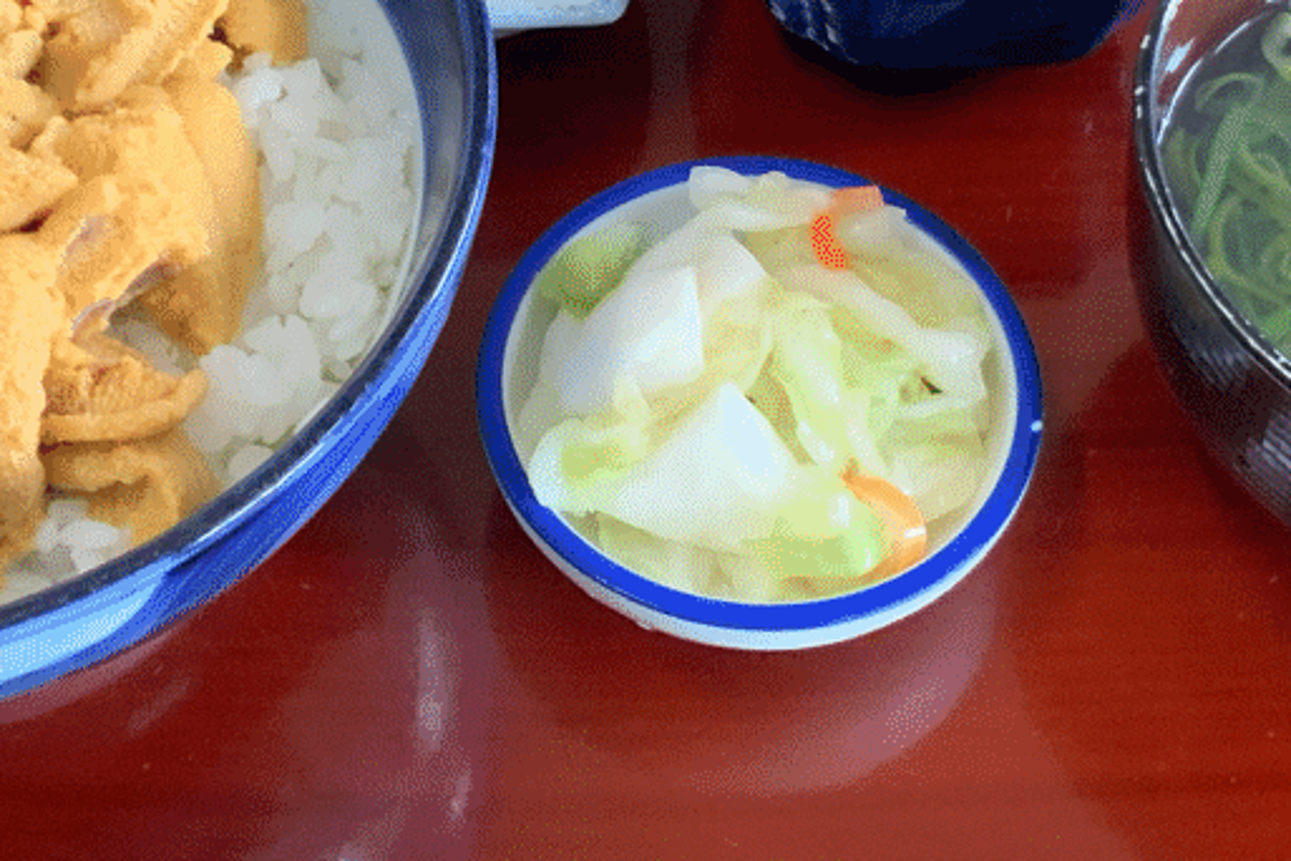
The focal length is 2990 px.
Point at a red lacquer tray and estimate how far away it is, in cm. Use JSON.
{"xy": [879, 774], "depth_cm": 41.4}
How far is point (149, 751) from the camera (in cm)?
41.5
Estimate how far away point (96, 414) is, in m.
0.403
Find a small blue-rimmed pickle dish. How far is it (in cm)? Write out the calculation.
Location: (758, 401)
Edge pixels: (481, 361), (1035, 446)
Size in pixels = sqrt((1035 - 481)^2 + (446 - 361)^2) = 560 px
Physical size: about 8.0 cm
Depth = focal length * physical size / size in pixels = 2990 * 8.0 / 560 = 42.7 cm
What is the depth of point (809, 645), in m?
0.413
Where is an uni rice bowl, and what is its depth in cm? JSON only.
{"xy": [232, 419], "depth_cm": 41.7}
